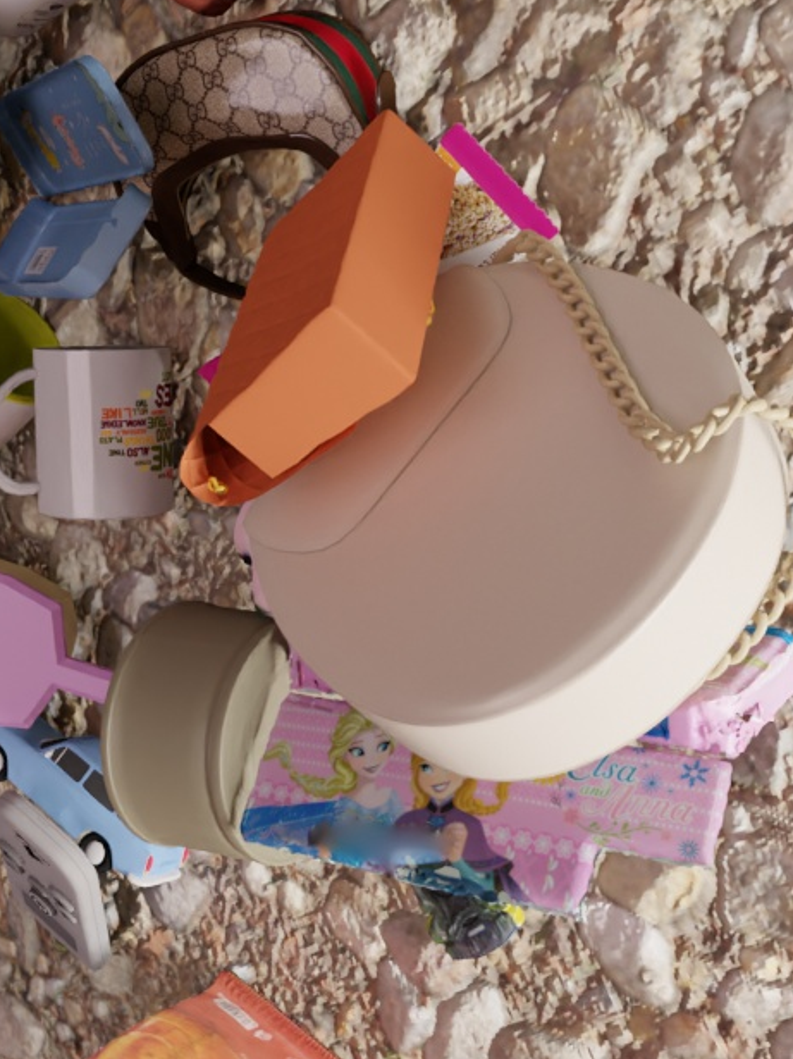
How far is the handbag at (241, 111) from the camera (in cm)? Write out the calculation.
Opposite edges: (354, 26), (169, 260)
True span ≈ 15.1 cm
Apparent span = sqrt((354 - 169)^2 + (260 - 26)^2) = 298 px
Focal length ≈ 1580 px
Depth = focal length * true span / apparent span = 1580 * 15.1 / 298 = 80.1 cm
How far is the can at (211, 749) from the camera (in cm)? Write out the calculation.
Opposite edges: (200, 602), (200, 850)
True span ≈ 12.6 cm
Apparent span = 850 - 602 = 248 px
Depth = focal length * true span / apparent span = 1580 * 12.6 / 248 = 80.3 cm
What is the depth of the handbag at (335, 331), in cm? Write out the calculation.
Opposite edges: (387, 110), (233, 506)
True span ≈ 18.2 cm
Apparent span = sqrt((387 - 233)^2 + (506 - 110)^2) = 425 px
Depth = focal length * true span / apparent span = 1580 * 18.2 / 425 = 67.7 cm
